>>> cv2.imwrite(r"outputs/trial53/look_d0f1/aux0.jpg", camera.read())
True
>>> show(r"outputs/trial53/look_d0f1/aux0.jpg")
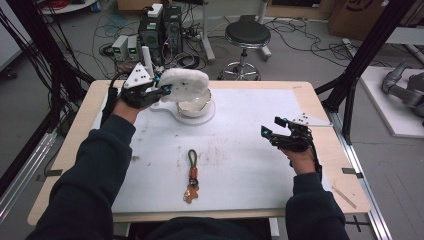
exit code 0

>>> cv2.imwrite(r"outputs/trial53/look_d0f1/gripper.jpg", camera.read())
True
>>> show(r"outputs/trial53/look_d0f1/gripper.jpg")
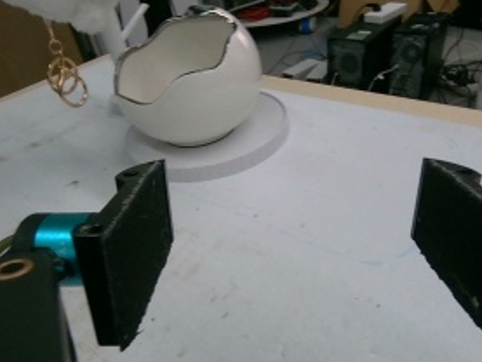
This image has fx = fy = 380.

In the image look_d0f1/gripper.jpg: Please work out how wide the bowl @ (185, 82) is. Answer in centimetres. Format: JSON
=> {"result_cm": 12.4}
